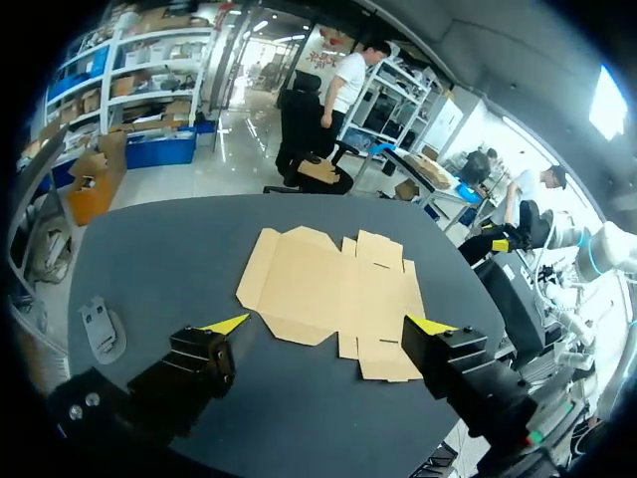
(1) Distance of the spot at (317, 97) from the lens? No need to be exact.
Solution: 131cm
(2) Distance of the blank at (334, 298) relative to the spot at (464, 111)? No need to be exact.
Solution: 471cm
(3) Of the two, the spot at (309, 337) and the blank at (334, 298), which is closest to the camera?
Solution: the spot at (309, 337)
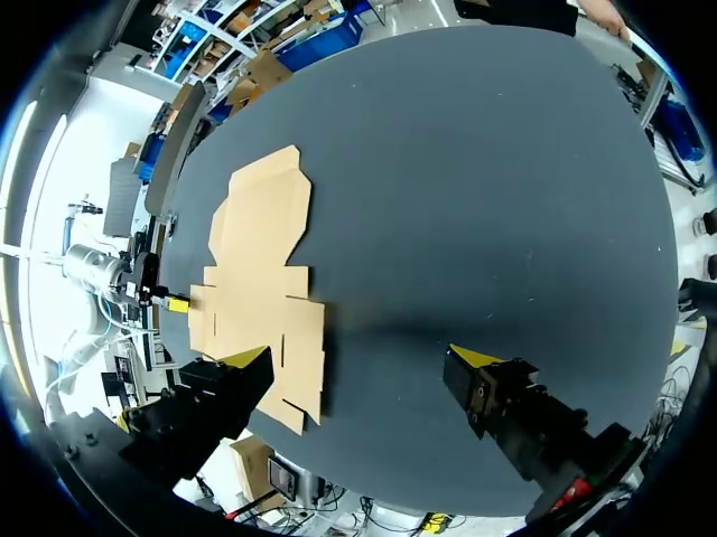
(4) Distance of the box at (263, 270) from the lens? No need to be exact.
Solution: 31cm
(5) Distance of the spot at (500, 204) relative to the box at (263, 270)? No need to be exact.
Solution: 29cm
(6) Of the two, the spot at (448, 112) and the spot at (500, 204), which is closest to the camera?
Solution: the spot at (500, 204)
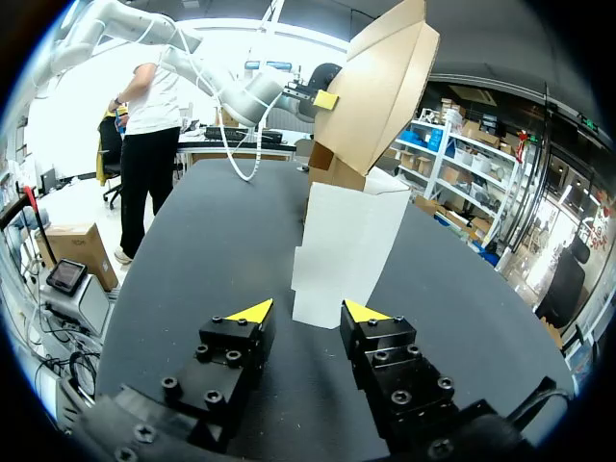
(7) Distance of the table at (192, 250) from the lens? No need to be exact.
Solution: 23cm
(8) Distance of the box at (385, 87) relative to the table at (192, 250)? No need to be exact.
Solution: 27cm
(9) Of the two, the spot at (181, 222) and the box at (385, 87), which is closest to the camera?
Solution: the box at (385, 87)
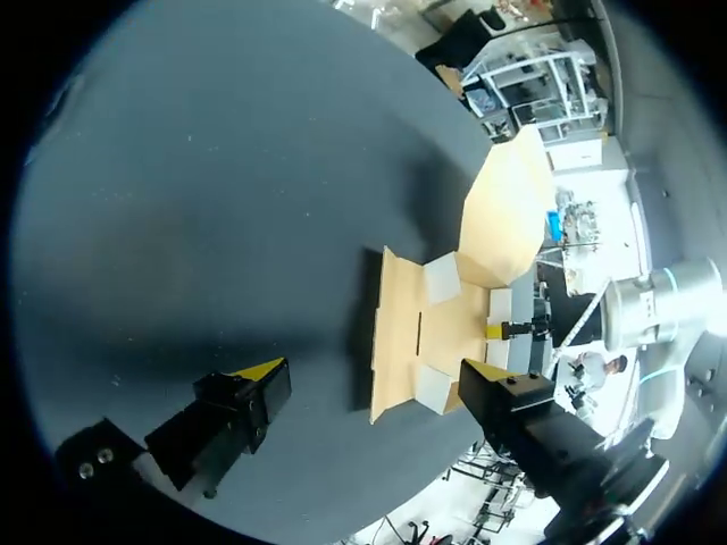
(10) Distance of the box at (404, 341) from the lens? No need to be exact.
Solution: 22cm
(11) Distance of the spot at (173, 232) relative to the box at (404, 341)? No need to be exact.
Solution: 20cm
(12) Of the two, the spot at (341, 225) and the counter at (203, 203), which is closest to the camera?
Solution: the counter at (203, 203)
